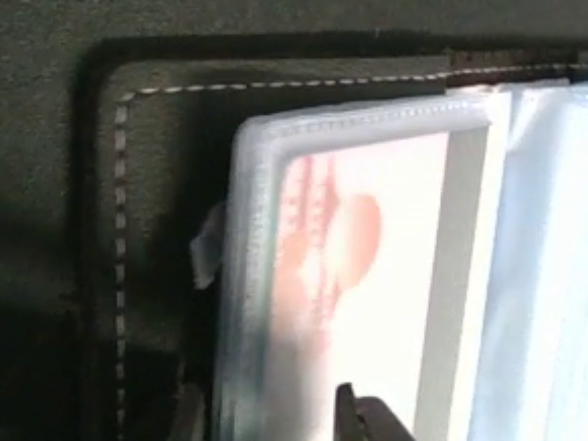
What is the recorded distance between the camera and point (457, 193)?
11.7cm

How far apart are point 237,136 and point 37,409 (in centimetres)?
3.8

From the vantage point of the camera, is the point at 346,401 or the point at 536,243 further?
the point at 536,243

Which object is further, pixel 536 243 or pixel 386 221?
pixel 536 243

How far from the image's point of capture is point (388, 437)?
8.0 cm

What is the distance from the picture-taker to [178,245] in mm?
96

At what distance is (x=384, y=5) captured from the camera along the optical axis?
11.2cm

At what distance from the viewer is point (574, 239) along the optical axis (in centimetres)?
13.9

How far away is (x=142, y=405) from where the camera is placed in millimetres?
98

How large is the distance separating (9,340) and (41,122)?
0.076 feet

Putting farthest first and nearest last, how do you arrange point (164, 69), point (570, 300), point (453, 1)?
1. point (570, 300)
2. point (453, 1)
3. point (164, 69)

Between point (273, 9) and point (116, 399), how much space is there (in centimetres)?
5.1

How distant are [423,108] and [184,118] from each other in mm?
36

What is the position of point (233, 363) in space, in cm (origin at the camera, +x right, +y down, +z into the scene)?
(-0.7, 1.7, 9.5)

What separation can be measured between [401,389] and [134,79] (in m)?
0.06

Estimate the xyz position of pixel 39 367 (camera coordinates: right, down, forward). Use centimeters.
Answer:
(-2.8, 1.6, 8.6)

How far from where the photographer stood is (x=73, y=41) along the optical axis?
7.9cm

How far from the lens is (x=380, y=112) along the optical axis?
0.342 ft

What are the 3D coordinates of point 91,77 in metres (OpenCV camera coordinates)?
(-0.021, -0.015, 0.082)

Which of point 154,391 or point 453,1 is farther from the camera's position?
point 453,1

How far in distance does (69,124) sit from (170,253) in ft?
0.07

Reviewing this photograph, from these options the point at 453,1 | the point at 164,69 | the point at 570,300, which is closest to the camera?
the point at 164,69

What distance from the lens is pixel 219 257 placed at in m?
0.10
